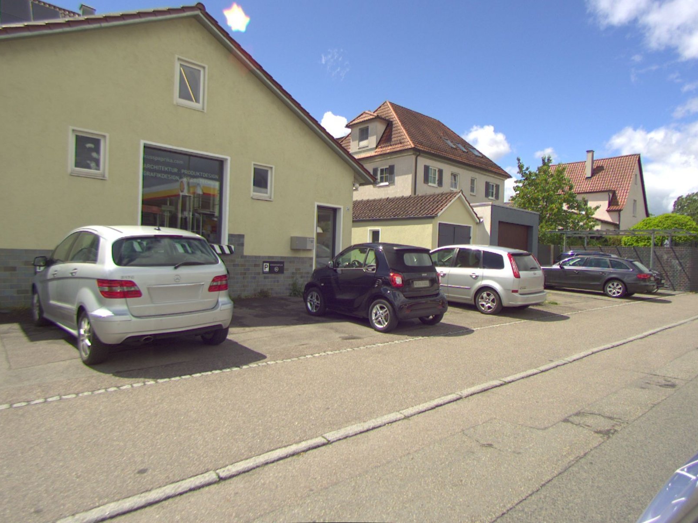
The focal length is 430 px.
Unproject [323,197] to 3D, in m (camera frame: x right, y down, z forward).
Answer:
(-0.74, -1.81, 12.64)

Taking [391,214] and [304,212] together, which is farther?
[391,214]

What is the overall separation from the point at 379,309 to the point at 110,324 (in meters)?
4.45

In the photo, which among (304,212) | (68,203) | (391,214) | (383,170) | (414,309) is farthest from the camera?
(383,170)

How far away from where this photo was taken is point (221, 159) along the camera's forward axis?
34.9ft

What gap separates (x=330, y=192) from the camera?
1282 centimetres

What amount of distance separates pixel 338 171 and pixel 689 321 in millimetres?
9993

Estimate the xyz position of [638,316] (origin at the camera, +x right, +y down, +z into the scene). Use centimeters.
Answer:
(737, 135, 1116)

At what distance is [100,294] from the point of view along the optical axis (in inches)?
188

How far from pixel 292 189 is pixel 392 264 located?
5164mm

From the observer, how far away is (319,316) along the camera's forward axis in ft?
28.8

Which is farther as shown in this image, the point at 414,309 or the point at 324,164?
the point at 324,164

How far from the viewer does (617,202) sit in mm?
37503

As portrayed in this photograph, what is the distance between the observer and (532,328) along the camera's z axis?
859 cm

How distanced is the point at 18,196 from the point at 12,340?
325cm

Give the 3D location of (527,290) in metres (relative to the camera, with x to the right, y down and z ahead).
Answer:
(4.08, 0.65, 9.96)

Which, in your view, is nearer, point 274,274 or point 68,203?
point 68,203

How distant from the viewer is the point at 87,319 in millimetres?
4983

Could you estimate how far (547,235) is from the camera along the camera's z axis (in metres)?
25.7

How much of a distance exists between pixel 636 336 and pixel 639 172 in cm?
3826

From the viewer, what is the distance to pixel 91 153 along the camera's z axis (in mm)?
8838

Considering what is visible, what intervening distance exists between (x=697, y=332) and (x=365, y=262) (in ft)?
23.4

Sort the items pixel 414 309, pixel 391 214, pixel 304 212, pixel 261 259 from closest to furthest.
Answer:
pixel 414 309, pixel 261 259, pixel 304 212, pixel 391 214
